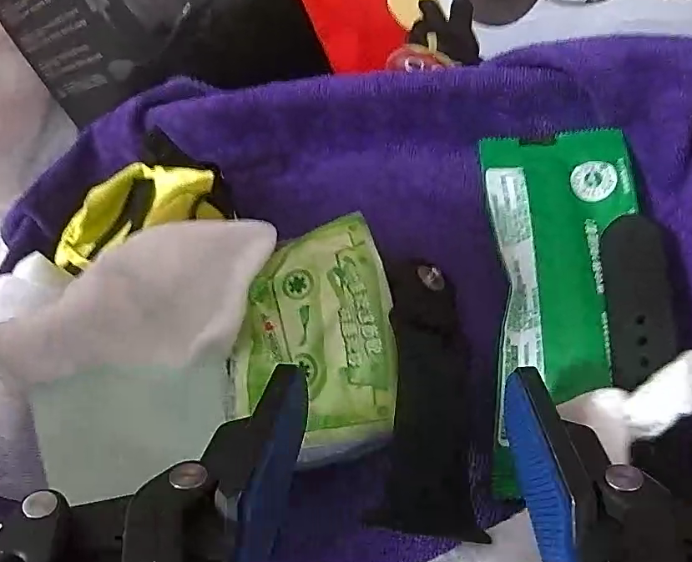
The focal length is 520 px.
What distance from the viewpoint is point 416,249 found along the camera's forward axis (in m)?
0.18

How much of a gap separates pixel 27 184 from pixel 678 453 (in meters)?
0.41

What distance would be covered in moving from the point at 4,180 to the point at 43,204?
0.360 ft

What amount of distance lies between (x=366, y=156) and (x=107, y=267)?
0.12m

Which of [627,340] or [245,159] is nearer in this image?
[627,340]

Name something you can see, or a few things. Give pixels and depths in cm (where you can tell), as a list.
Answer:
- dark green sachet (563, 257): 15.1 cm
- yellow pouch (146, 198)
- black strap (426, 415): 13.5 cm
- light green wipes pack (330, 315): 14.9 cm
- purple towel (380, 157): 20.9 cm

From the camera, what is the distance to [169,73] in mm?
253

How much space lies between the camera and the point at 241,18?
21.1 centimetres

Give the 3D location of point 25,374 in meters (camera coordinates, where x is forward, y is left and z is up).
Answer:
(0.137, 0.101, -0.030)

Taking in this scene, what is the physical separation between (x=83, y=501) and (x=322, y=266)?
10.8 centimetres

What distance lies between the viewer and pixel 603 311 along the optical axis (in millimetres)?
138

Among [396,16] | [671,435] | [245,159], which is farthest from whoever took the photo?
[245,159]

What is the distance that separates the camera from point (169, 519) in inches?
2.78

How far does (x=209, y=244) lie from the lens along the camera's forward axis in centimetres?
16.5

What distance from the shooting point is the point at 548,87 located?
0.16 metres

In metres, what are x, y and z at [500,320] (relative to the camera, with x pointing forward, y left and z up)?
(0.154, -0.048, -0.013)

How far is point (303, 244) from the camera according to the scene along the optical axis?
16.5 centimetres

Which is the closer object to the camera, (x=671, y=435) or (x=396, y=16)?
(x=671, y=435)
